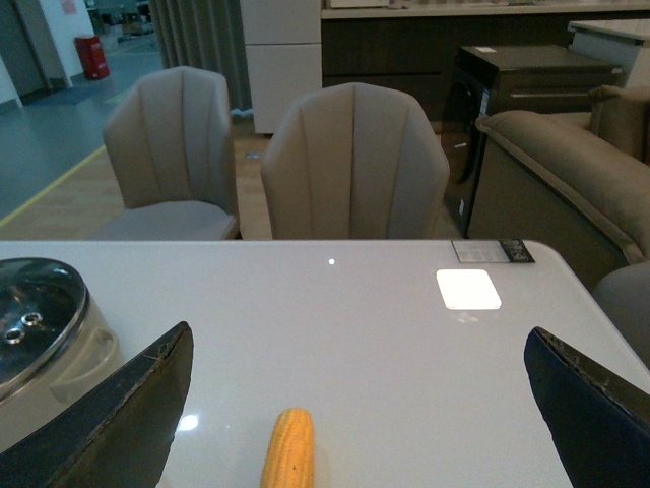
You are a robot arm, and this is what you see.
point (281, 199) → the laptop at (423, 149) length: not in this picture
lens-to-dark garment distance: not found
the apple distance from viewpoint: can't see any apple
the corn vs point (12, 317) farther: point (12, 317)
